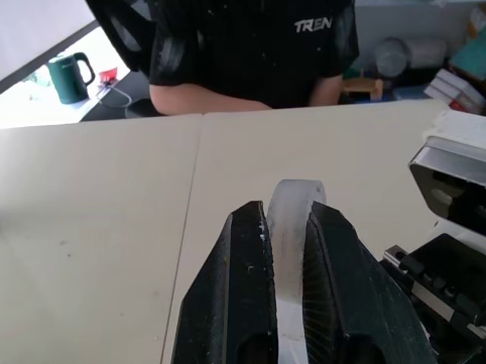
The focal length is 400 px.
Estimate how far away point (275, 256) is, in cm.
9.3
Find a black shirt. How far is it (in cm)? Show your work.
Position in the image: (256, 20)
Edges: (157, 23), (354, 23)
Apparent size = 354 − 157 = 197 px
True size ≈ 41.9 cm
Depth = focal length × true size / apparent size = 400 × 41.9 / 197 = 85.1 cm
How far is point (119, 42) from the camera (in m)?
1.035
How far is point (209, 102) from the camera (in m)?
0.861
